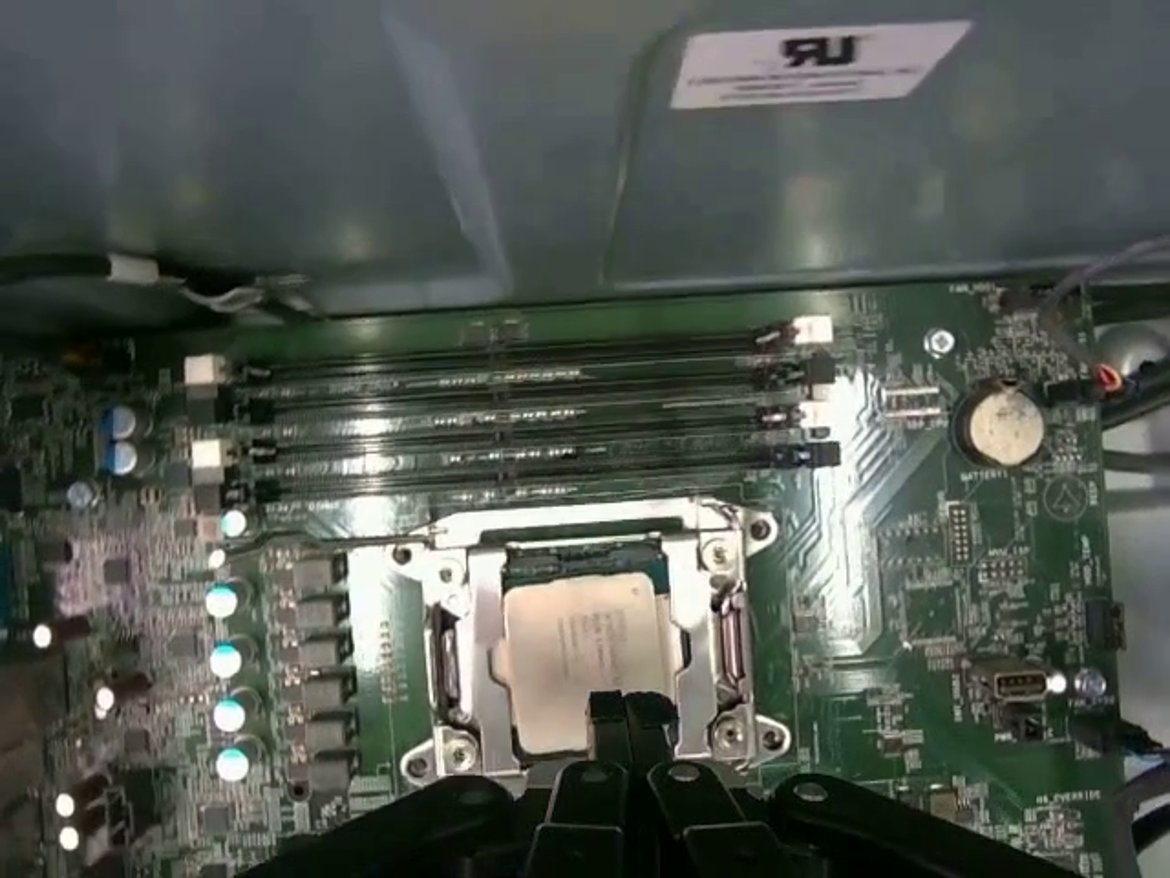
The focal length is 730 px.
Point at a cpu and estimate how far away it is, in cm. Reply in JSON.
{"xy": [585, 631], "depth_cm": 18.3}
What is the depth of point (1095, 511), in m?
0.195
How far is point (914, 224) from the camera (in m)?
0.148
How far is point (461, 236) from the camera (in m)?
0.144
